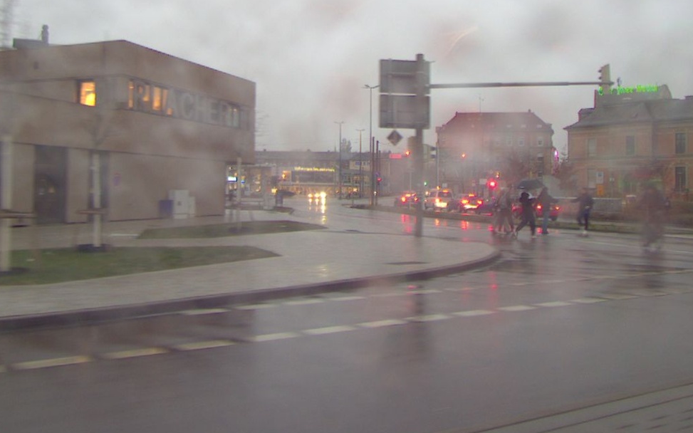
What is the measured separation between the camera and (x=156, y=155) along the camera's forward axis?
31738mm

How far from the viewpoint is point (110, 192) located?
93.8ft

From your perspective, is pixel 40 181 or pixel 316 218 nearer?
pixel 40 181

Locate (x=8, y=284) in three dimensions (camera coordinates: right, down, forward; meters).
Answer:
(-4.76, 0.93, 9.55)

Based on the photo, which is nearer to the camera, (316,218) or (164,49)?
(316,218)

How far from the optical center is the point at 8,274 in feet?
35.2

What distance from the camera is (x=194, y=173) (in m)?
35.2

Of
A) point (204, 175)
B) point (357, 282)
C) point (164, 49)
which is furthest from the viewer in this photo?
point (204, 175)

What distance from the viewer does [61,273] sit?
11133 mm

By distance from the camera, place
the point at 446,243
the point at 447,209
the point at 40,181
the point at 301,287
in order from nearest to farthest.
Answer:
the point at 301,287 < the point at 446,243 < the point at 40,181 < the point at 447,209

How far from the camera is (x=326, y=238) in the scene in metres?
19.6

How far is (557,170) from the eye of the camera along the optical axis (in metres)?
65.5

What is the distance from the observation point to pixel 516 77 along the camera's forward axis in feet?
86.4

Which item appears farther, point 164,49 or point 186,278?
point 164,49

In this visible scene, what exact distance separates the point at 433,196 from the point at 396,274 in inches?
2381

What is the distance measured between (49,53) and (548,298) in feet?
89.5

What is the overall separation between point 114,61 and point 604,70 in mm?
19951

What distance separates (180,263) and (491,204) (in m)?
16.9

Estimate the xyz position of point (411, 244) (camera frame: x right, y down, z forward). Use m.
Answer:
(1.57, 0.65, 17.87)

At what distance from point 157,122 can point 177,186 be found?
3.08 meters

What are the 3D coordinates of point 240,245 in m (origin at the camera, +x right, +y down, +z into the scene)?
(-2.64, 0.69, 17.24)

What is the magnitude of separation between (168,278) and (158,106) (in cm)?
2306

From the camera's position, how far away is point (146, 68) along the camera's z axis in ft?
101
